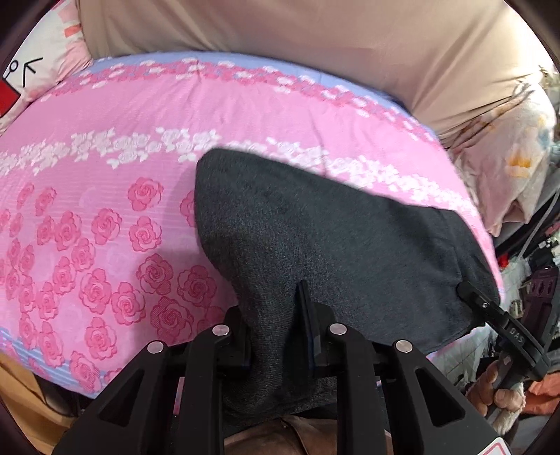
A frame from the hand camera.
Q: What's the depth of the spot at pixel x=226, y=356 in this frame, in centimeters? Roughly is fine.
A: 7 cm
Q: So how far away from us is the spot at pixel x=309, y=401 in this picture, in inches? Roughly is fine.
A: 3 in
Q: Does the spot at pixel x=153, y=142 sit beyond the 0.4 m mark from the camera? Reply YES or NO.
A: NO
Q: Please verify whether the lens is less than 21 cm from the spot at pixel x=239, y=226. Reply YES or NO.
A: YES
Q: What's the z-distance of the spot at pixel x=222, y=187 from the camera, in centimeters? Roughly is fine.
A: 16 cm
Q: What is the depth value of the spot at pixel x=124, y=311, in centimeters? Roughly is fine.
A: 13 cm
